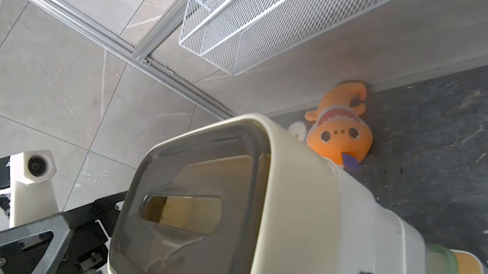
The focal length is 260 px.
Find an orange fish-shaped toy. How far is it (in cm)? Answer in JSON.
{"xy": [339, 135], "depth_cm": 50.5}
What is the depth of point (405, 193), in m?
0.467
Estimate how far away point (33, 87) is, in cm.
60.9
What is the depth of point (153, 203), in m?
0.203
